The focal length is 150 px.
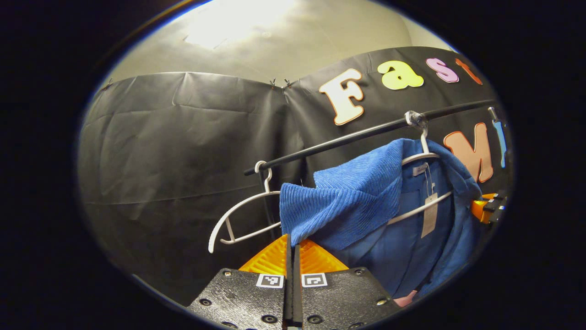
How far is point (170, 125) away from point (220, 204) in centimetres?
36.0

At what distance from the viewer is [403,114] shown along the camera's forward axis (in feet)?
1.568

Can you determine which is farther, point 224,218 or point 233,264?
point 233,264

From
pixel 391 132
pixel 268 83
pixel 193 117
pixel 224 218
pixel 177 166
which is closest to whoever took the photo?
pixel 224 218

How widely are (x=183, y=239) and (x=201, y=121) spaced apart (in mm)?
468

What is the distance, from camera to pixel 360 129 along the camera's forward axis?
2.068ft

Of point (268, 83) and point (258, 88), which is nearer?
point (258, 88)

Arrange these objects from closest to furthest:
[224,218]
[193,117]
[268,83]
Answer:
[224,218]
[193,117]
[268,83]

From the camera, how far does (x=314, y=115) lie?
809 mm

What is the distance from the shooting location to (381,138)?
572 mm

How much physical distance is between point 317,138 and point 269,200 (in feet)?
1.829

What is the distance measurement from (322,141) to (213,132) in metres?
0.553

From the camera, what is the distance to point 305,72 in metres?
0.871

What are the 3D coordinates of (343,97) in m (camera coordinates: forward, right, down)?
(0.665, 0.272, -0.418)

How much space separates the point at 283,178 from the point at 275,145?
0.186 metres

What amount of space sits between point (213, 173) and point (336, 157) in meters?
0.582

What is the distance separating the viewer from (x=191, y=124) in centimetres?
41.7

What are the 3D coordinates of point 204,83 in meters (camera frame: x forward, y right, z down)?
(0.488, -0.412, -0.448)

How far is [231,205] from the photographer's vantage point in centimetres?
44.5

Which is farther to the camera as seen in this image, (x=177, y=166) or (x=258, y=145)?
(x=258, y=145)

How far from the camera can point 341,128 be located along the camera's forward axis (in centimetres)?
70.2

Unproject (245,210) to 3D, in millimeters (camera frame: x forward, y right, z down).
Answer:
(471, -165, 170)

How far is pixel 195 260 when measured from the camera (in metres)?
0.286
